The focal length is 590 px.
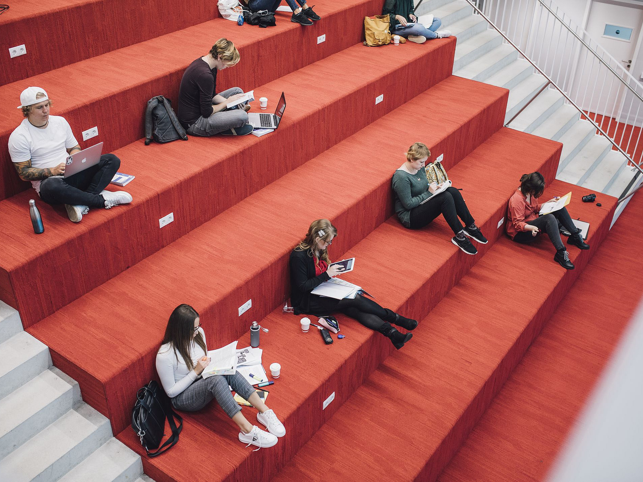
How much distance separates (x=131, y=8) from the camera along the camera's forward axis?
17.4ft

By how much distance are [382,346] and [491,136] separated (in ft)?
12.2

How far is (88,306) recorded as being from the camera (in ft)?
12.7

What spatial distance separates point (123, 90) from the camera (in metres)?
4.63

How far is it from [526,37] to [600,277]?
621cm

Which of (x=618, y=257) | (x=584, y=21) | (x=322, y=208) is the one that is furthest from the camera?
(x=584, y=21)

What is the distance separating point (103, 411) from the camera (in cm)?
352

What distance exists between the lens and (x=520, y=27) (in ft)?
35.2

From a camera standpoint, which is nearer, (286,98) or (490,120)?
(286,98)

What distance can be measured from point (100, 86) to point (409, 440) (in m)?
3.53

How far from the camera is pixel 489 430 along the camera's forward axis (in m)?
4.67

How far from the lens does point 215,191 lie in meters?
4.76

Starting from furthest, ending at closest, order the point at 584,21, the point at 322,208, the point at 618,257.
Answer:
the point at 584,21
the point at 618,257
the point at 322,208

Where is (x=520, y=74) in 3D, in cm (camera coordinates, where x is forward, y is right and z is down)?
(832, 278, -233)

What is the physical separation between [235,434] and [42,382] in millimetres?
1183

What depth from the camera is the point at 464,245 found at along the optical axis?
5313 millimetres

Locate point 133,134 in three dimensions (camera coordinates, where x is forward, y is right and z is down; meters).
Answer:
(4.89, -1.55, -0.88)

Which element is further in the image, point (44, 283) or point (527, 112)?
point (527, 112)

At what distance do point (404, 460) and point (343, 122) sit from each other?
336 cm

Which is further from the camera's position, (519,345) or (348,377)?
(519,345)

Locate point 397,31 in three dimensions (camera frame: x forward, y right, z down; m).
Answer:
(7.31, 0.93, -2.58)

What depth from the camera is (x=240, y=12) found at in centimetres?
622

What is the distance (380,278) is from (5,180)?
287cm
